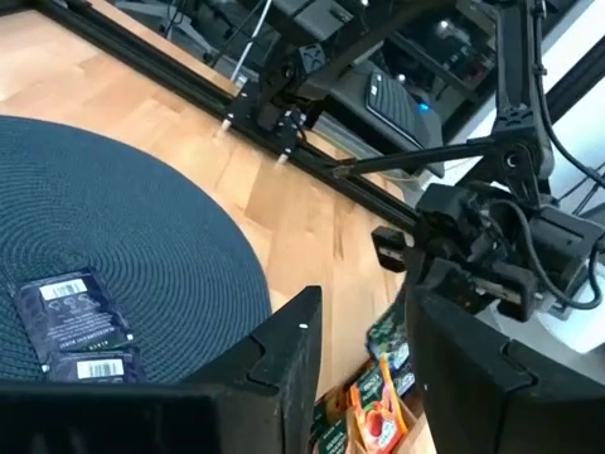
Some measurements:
distance the spot at pixel [10, 318] and the spot at pixel [347, 232]
Report lengths in meters. Round it. ~0.47 meters
Along the viewing direction, how far away is the spot at pixel [88, 35] in meters? Round it. ~0.63 meters
Can you tell me whether the spot at pixel [14, 175] or the spot at pixel [10, 318] is closer to the camera? the spot at pixel [10, 318]
Please tell me the depth of the spot at pixel [347, 232] as seen from the camera. Report lengths in meters. Round it. ~0.67 meters
How much distance separates the camera from the spot at pixel [182, 392] in meters? Round it. ~0.04 meters
Does the spot at pixel [277, 300] appear closer to the camera than the spot at pixel [175, 361] in this picture? no
